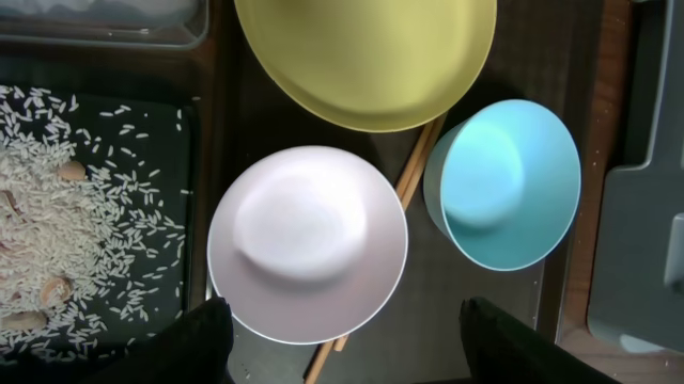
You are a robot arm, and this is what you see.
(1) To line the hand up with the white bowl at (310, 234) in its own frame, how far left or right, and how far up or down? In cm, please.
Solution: The gripper should go 2.4 cm to the left and 6.5 cm down.
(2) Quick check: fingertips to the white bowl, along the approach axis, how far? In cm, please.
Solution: Close to 14.1 cm.
